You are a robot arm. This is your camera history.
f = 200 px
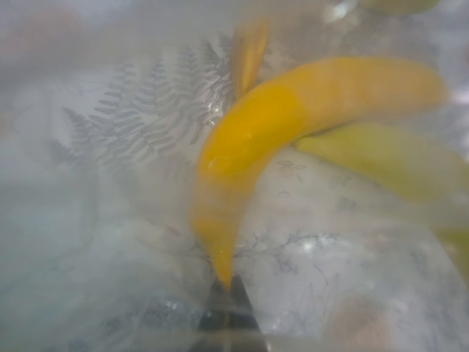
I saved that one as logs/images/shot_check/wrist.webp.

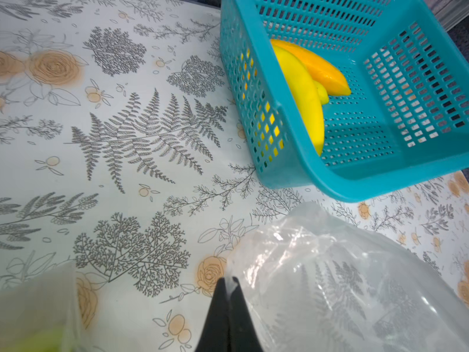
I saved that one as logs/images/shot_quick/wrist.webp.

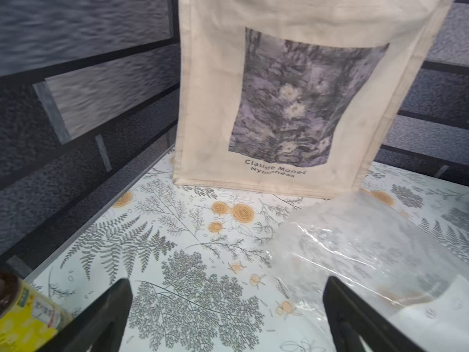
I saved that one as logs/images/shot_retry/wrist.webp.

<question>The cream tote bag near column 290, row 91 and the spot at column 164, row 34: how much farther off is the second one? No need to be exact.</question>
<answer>17 cm</answer>
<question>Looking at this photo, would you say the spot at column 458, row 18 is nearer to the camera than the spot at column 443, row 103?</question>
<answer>Yes</answer>
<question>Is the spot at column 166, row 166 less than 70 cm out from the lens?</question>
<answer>Yes</answer>
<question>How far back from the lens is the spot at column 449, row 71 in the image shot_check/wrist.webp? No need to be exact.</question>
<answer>17 cm</answer>
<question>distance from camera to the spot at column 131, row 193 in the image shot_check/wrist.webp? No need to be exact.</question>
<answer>10 cm</answer>
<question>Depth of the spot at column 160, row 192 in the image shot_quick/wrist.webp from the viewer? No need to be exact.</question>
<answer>18 cm</answer>
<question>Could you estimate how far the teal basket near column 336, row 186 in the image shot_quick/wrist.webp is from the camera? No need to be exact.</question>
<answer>11 cm</answer>
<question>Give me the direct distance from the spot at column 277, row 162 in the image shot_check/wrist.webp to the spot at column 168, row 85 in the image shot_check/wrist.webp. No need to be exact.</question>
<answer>8 cm</answer>
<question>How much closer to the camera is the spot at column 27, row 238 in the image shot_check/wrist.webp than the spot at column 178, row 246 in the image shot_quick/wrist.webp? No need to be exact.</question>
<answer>8 cm</answer>
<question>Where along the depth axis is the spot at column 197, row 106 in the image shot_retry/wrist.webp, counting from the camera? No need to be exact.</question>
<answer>28 cm</answer>
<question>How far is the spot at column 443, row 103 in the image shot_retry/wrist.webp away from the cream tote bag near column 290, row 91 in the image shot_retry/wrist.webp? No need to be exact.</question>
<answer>44 cm</answer>
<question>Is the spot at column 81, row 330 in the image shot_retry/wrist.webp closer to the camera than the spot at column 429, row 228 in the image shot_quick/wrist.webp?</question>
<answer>Yes</answer>
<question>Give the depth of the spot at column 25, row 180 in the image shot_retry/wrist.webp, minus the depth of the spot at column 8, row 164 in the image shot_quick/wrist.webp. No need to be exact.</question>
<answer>9 cm</answer>
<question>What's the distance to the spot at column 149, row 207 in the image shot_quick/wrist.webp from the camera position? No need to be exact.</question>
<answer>17 cm</answer>
